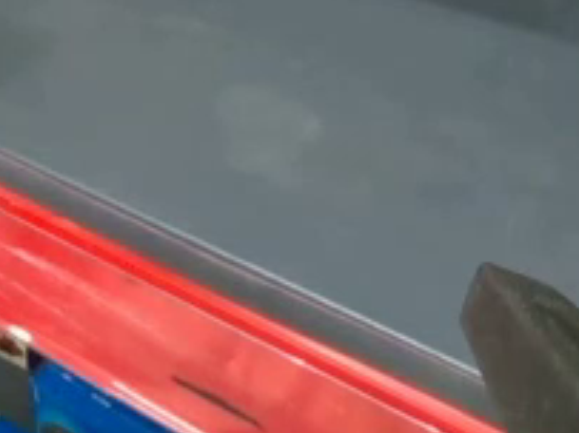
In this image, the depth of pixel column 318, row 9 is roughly 13.4 in.
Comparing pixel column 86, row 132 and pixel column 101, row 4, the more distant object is pixel column 101, row 4.
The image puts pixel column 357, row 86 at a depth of 12.1 in.
